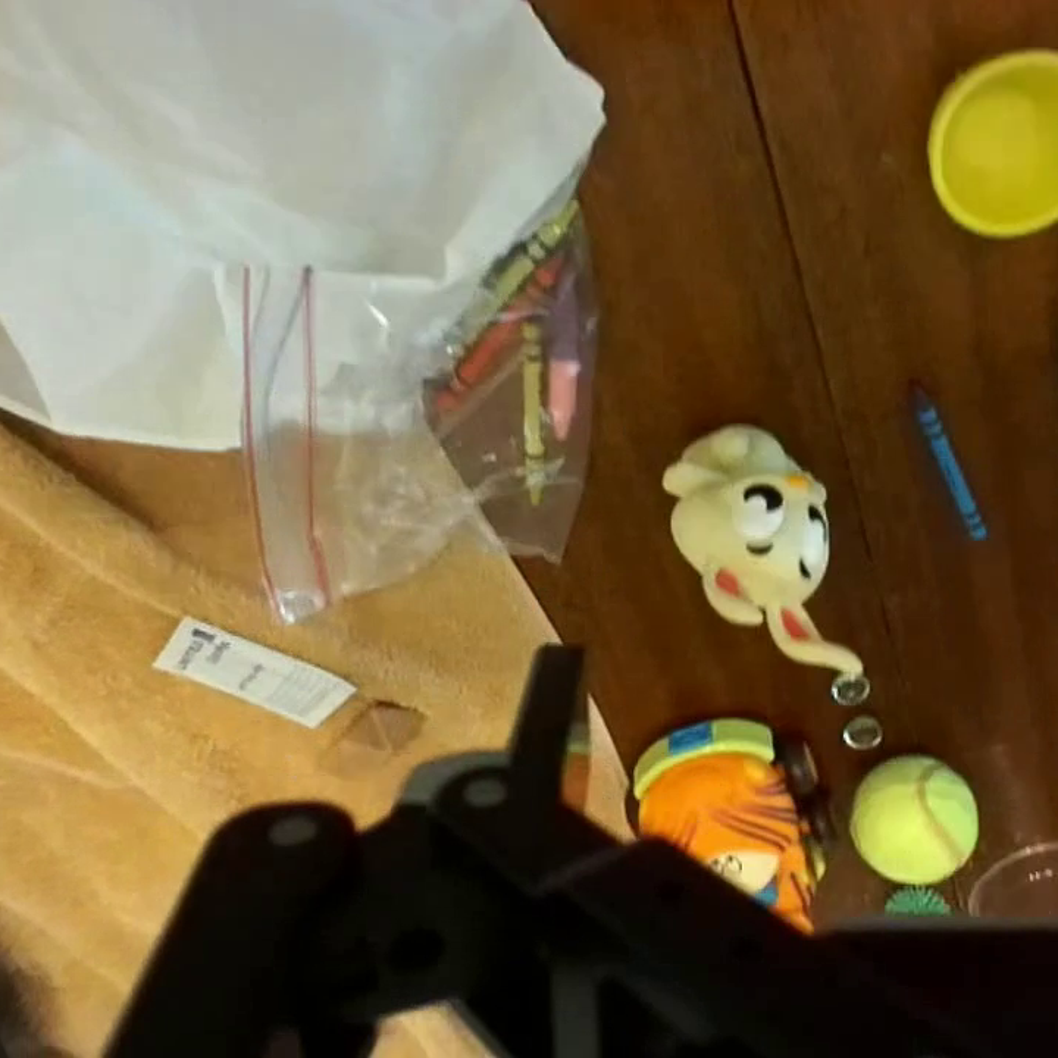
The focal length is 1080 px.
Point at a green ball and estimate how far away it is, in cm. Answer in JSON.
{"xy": [917, 813], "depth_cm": 51.5}
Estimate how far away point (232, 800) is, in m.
0.532
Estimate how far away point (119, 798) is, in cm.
53.8
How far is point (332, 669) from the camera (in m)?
0.482
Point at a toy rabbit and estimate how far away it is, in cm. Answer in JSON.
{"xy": [748, 512], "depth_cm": 37.7}
